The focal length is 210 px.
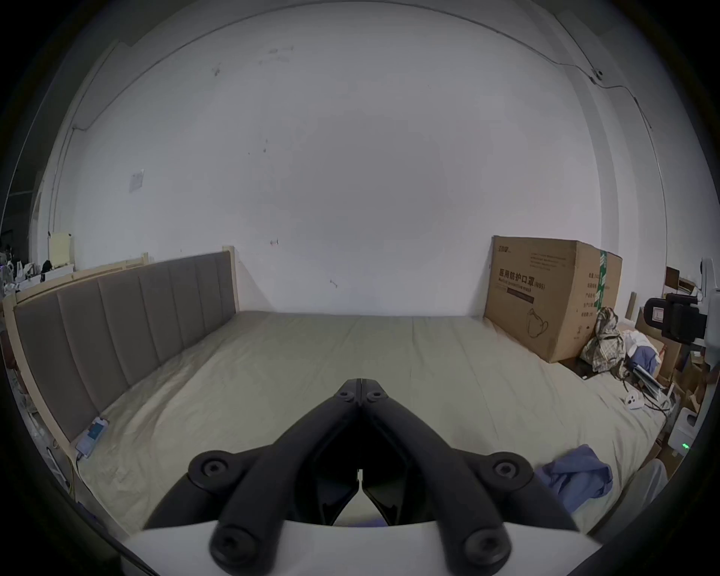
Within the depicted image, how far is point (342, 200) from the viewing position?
3.432 feet

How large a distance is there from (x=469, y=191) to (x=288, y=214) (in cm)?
101.4

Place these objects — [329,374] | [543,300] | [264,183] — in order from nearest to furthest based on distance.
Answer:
1. [329,374]
2. [543,300]
3. [264,183]

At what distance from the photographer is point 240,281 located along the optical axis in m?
1.13

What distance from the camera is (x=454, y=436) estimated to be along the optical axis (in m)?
0.37

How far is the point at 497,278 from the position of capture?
1.07m

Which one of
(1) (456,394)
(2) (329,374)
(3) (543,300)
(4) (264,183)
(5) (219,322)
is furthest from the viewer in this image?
(4) (264,183)

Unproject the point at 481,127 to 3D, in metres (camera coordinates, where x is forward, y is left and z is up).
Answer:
(0.921, -0.748, 0.998)

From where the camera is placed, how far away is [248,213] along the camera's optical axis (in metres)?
1.05

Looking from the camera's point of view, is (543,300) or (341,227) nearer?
(543,300)

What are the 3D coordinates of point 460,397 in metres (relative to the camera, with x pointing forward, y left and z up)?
(0.502, -0.278, -0.304)

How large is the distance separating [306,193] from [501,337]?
4.052ft

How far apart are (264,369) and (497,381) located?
0.75 metres

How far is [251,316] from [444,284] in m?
1.09

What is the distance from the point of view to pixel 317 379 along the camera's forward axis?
589 millimetres

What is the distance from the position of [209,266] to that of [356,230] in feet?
2.51

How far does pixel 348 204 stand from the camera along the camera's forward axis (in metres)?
1.05

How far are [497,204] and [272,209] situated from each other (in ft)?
4.26

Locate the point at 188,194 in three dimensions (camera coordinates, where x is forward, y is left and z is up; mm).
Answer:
(987, 1110, 607)

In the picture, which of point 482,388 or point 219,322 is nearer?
point 482,388

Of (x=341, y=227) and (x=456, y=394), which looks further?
(x=341, y=227)

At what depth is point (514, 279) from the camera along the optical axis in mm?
912

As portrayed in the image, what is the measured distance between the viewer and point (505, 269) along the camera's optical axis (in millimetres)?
987
